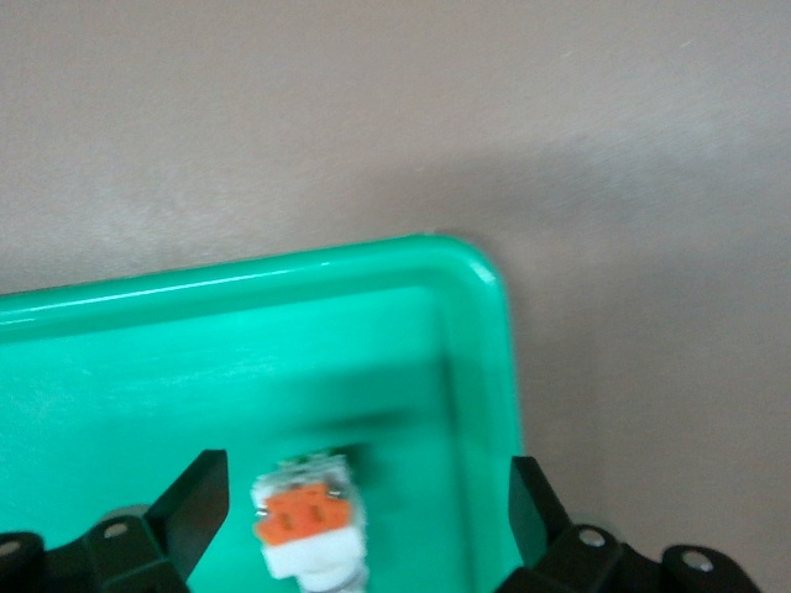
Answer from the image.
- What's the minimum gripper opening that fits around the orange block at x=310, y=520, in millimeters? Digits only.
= 19
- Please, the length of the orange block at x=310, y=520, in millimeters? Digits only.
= 35
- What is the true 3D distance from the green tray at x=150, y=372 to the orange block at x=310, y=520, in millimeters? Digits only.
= 90
